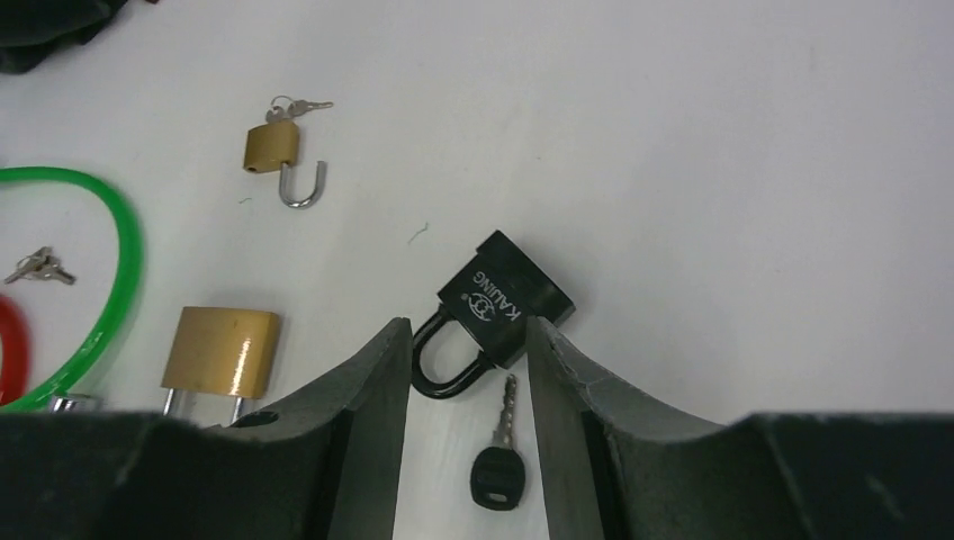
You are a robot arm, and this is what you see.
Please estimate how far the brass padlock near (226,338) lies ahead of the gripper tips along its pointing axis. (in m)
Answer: approx. 0.067 metres
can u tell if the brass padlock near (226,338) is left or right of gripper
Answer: left
